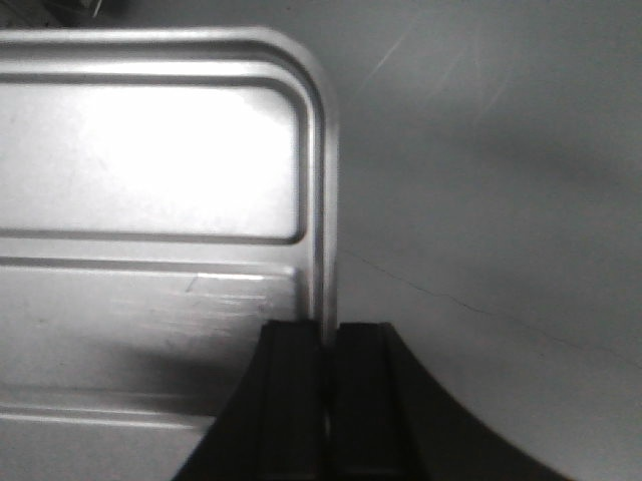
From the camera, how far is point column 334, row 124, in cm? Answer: Approximately 11.0cm.
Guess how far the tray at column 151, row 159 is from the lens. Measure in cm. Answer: Approximately 11.9cm.
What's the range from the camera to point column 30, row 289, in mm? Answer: Approximately 128mm.
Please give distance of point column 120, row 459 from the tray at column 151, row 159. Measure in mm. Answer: Approximately 81mm.
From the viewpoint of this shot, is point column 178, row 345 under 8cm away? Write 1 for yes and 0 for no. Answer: 0
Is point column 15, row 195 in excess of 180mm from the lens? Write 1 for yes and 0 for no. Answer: 0
